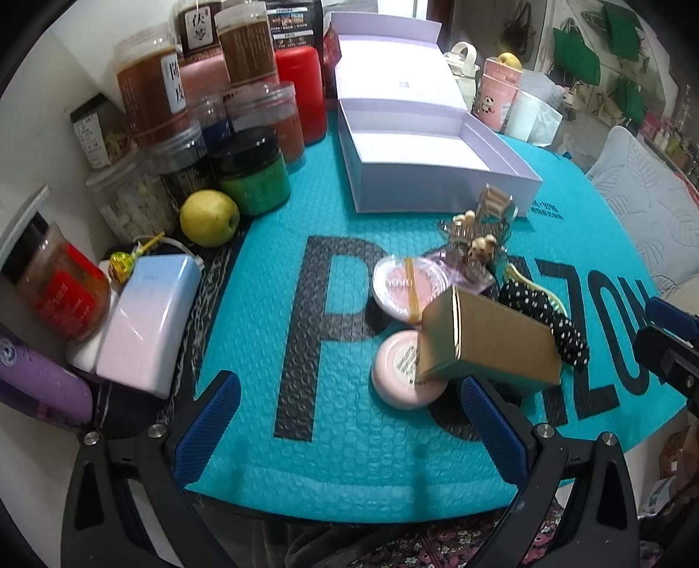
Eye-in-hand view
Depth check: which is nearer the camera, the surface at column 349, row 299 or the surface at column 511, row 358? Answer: the surface at column 511, row 358
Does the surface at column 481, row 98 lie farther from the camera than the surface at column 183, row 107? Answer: yes
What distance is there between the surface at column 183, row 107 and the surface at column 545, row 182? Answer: 20.5 inches
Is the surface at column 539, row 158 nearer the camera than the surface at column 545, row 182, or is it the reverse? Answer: the surface at column 545, row 182
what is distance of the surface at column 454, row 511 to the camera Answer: 4.7 inches
